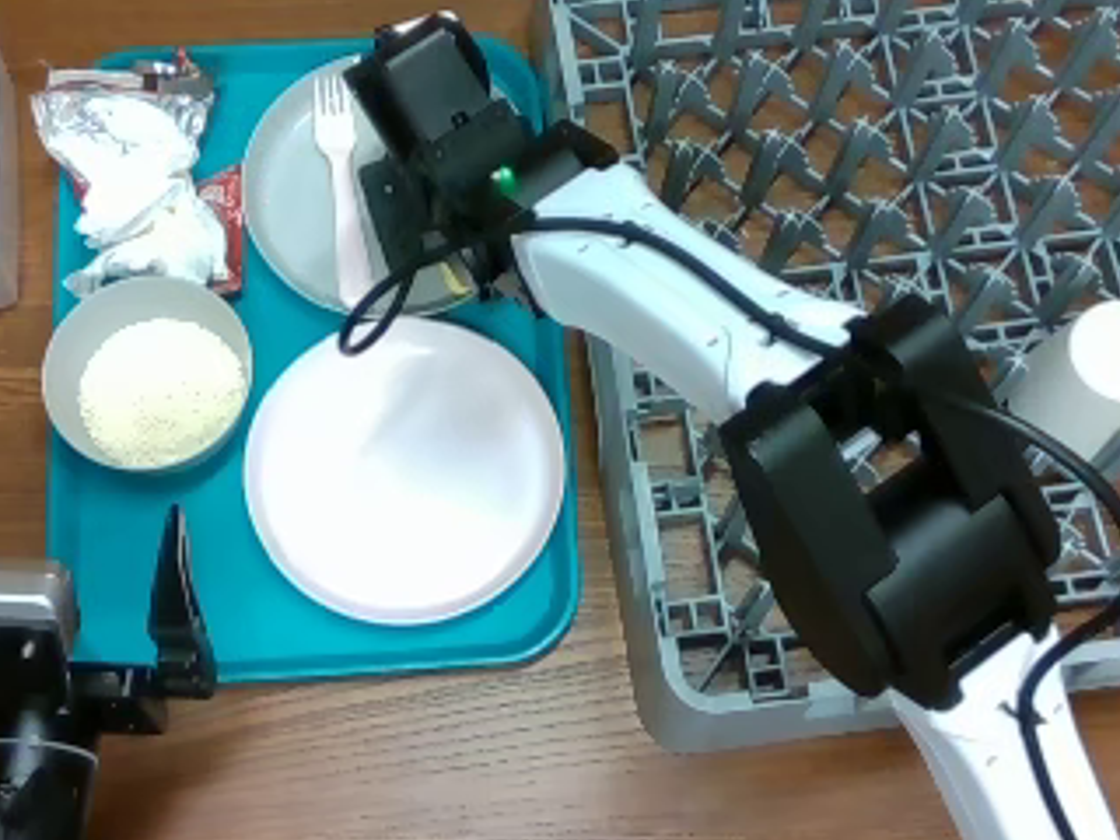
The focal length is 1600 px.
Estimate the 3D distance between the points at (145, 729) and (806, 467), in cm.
34.5
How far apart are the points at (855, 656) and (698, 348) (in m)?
0.128
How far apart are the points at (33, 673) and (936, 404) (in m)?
0.398
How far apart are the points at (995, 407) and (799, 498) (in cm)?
8.3
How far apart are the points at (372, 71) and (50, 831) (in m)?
0.378
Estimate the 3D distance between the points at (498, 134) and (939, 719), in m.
0.345
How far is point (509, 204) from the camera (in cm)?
70.8
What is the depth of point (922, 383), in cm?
56.4
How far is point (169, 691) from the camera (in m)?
0.745
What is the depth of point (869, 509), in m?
0.563
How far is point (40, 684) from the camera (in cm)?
68.7
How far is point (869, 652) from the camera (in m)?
0.570
